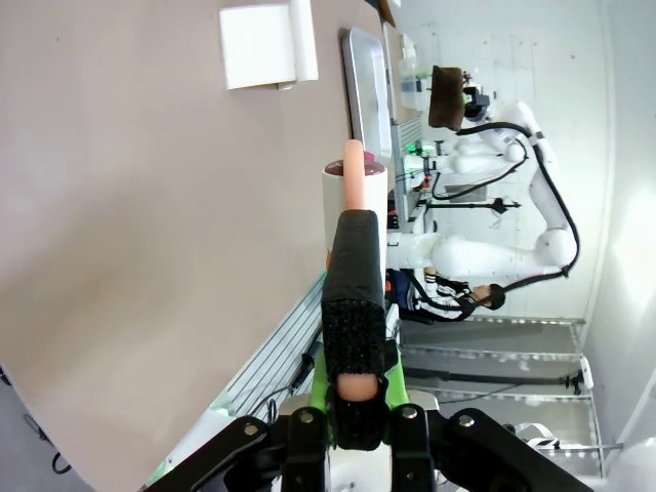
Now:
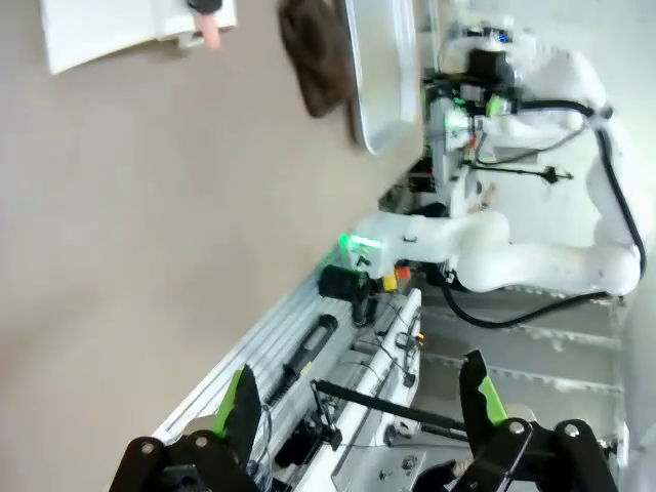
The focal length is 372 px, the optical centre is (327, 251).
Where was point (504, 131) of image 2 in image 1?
[455, 169]
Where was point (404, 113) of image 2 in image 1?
[382, 149]
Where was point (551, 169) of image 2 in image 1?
[499, 200]
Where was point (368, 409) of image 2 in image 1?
hidden
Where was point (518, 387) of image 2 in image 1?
[490, 406]
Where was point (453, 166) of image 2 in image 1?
[412, 206]
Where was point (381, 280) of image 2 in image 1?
hidden
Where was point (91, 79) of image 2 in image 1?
[241, 97]
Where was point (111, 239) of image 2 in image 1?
[247, 198]
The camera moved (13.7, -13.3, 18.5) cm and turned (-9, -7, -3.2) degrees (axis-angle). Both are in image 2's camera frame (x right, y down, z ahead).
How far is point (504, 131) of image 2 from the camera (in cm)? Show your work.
In image 1: (455, 169)
Lens distortion: too large to triangulate
Depth ≈ 168.0 cm
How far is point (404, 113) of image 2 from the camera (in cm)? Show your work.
In image 1: (382, 149)
Lens distortion: too large to triangulate
Depth ≈ 78.3 cm
